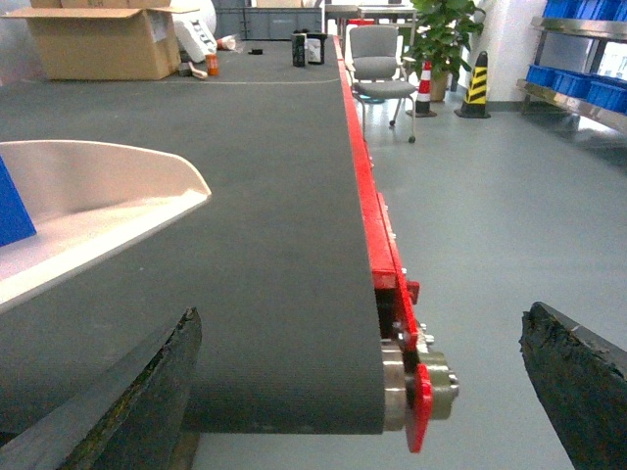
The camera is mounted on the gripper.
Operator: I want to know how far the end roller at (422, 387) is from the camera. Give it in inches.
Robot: Roughly 13.2 in.
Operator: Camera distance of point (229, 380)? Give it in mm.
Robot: Point (229, 380) sits about 357 mm away.
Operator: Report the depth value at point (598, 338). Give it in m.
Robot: Looks like 0.086 m.
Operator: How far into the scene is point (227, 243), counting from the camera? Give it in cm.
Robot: 53.3 cm from the camera.
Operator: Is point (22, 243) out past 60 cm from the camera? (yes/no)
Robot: no
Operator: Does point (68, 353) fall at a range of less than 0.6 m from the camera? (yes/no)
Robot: yes
